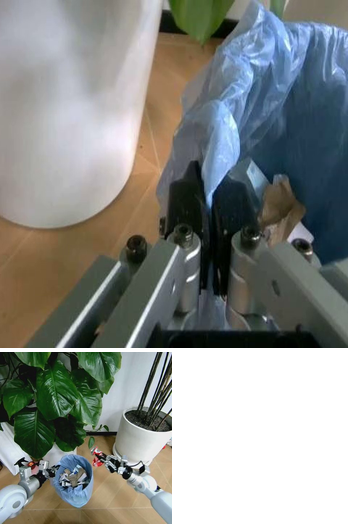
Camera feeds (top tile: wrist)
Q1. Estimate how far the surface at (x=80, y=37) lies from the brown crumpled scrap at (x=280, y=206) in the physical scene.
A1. 0.257 meters

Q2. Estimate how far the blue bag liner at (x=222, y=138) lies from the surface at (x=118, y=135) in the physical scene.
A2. 0.311 meters

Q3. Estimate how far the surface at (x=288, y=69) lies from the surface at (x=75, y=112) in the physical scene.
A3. 0.251 meters

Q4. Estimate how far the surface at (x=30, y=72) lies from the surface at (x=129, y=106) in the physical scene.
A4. 0.152 meters

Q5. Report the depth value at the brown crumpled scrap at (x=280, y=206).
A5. 0.266 meters

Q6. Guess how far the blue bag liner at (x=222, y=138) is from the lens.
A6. 0.111 meters

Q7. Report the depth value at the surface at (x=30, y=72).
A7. 0.252 meters

